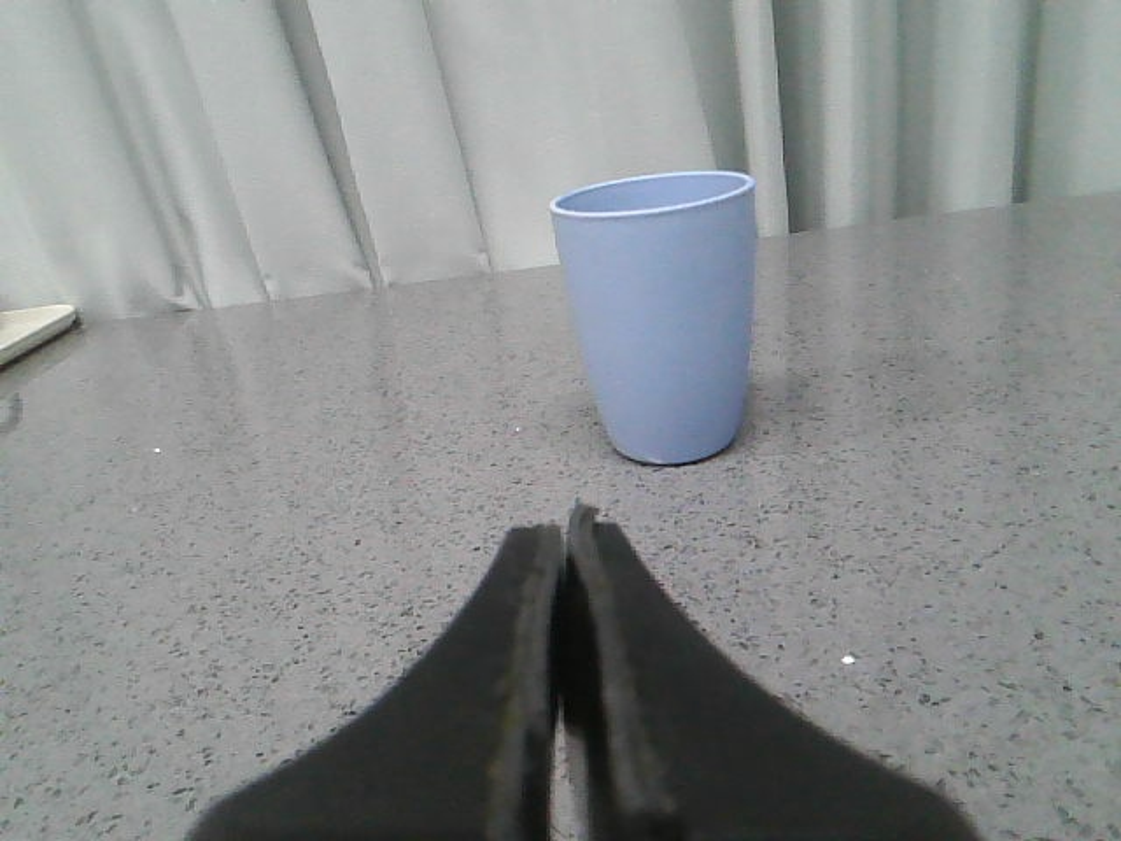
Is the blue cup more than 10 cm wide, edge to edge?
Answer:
nope
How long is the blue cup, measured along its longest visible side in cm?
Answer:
12.1 cm end to end.
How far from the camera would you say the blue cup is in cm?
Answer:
About 29.7 cm.
